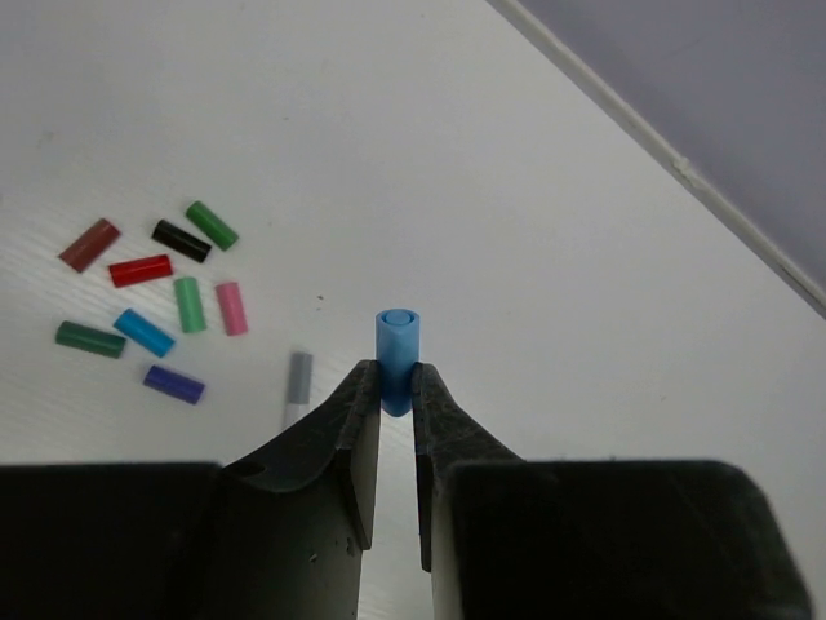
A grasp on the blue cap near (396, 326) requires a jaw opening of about 1.1 centimetres.
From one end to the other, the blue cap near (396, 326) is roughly 3.2 centimetres.
